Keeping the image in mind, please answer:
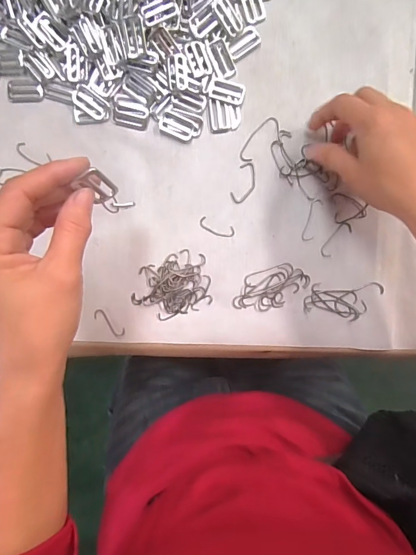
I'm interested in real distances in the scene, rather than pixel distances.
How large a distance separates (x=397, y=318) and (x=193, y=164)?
251 millimetres

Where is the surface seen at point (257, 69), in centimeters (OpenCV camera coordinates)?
(4.7, -19.8, 35.5)

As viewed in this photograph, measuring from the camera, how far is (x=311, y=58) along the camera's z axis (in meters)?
0.354

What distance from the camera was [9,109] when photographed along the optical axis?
362mm

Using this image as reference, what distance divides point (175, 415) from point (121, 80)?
0.342 meters

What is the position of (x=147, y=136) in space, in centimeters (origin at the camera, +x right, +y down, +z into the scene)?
(-5.8, -13.6, 35.9)

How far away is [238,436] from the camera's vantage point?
356mm

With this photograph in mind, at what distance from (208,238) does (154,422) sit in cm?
21.0

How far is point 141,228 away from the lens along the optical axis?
0.364 m

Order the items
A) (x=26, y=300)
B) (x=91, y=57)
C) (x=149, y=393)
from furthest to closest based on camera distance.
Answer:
(x=149, y=393), (x=91, y=57), (x=26, y=300)

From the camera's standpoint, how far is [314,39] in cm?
35.3

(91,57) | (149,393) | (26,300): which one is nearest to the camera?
(26,300)

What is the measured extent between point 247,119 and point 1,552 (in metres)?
0.384

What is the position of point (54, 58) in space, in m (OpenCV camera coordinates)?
(-0.145, -0.206, 0.352)

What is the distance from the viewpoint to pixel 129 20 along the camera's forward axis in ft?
1.092

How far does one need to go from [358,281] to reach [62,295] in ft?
0.905

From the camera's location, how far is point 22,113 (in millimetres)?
363

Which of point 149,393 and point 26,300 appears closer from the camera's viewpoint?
point 26,300

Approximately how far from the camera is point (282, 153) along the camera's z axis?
358mm

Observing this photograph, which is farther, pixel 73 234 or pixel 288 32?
pixel 288 32

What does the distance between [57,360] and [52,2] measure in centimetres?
32.1

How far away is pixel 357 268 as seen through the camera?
0.363 meters
